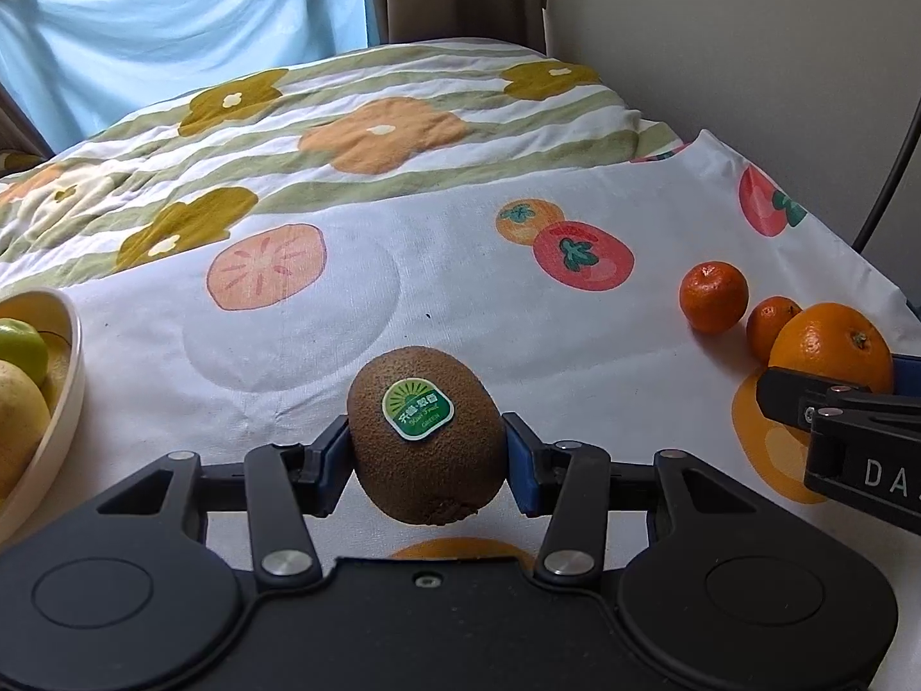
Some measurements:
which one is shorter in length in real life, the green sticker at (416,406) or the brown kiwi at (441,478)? green sticker
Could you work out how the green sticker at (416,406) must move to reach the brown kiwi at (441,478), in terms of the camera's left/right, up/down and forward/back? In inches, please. right 0.3, down 0.7 and back 0.3
